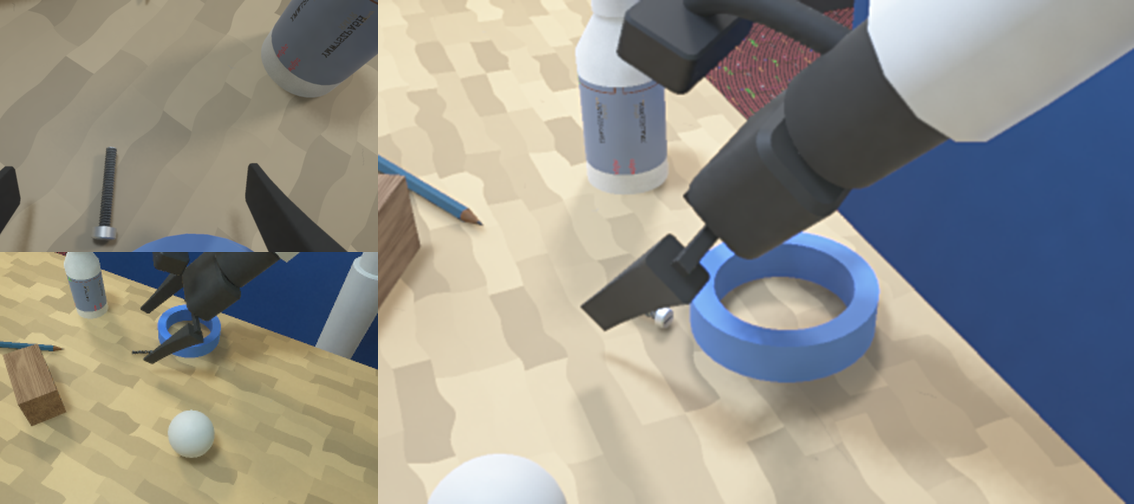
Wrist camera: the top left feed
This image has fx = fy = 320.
(1) How far should I advance the hand so its fingertips are level with the bolt at (107, 199), in inches?
Solution: Approximately 0.5 inches.
(2) Relative to the hand, does the bolt at (107, 199) fall on the left or right?
Solution: Left.
